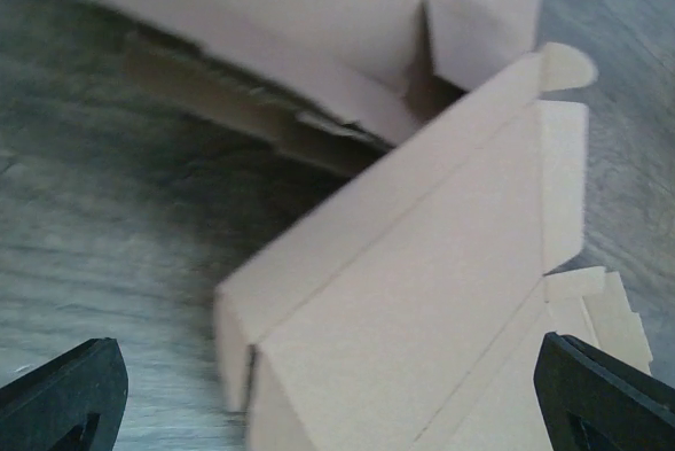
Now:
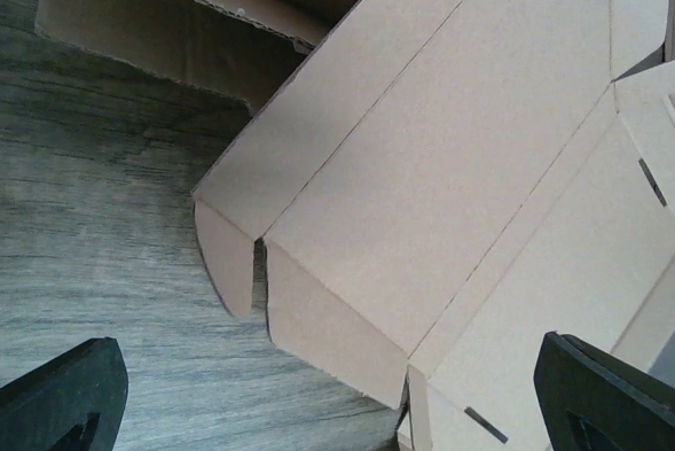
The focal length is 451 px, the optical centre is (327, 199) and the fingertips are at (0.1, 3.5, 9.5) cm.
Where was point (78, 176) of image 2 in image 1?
[134, 194]
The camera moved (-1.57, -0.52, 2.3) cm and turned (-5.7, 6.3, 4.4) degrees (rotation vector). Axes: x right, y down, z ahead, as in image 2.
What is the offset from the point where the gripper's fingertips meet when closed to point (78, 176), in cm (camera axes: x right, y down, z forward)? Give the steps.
Match in image 1: (134, 194)
Lens distortion: small, but there's too little parallax to triangulate reliably
Depth ≈ 13.9 cm
Right of the camera = (x - centre x) · depth / focal length = (78 - 327) · 13.9 / 451 = -7.7 cm
Down from the camera = (y - centre y) · depth / focal length = (176 - 199) · 13.9 / 451 = -0.7 cm
Offset = (right, down, depth) - fingertips = (-7.7, -0.7, 13.9) - (0.1, 3.5, 9.5) = (-7.8, -4.2, 4.4) cm
Between the fingers? no
